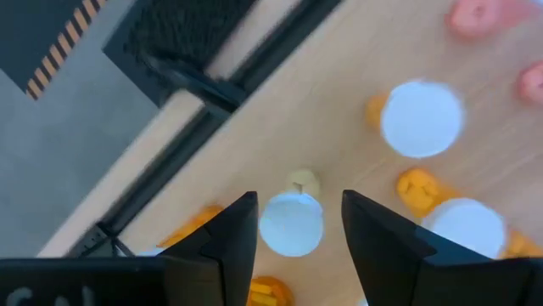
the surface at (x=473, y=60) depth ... 14.2 centimeters
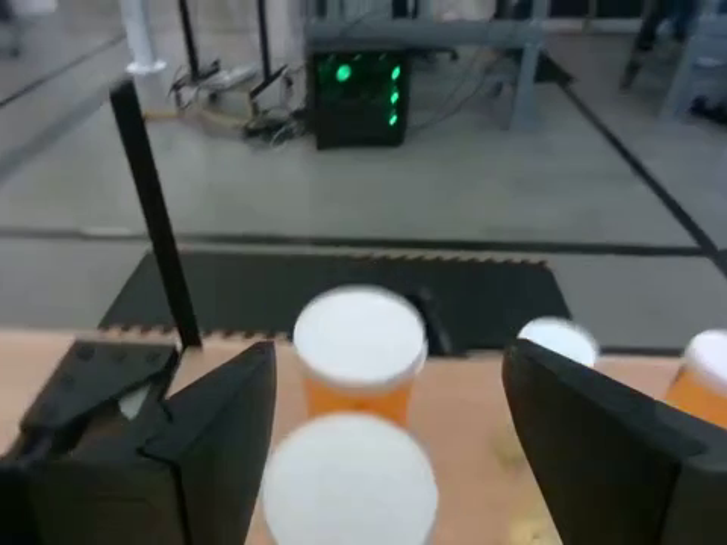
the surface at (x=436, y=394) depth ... 23.6 centimeters
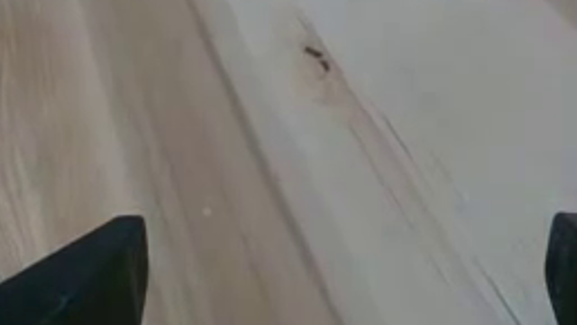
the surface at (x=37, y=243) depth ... 19.2 centimeters
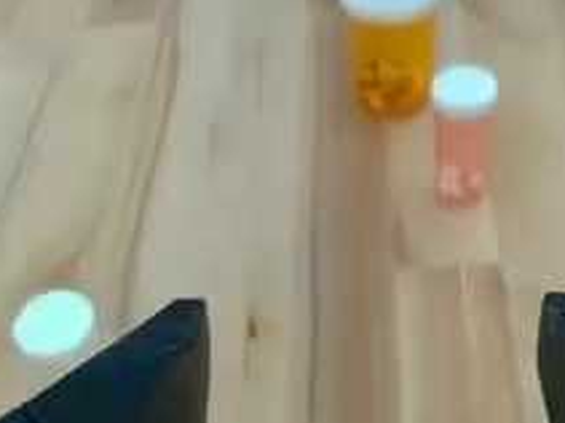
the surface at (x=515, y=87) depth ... 43.6 centimeters
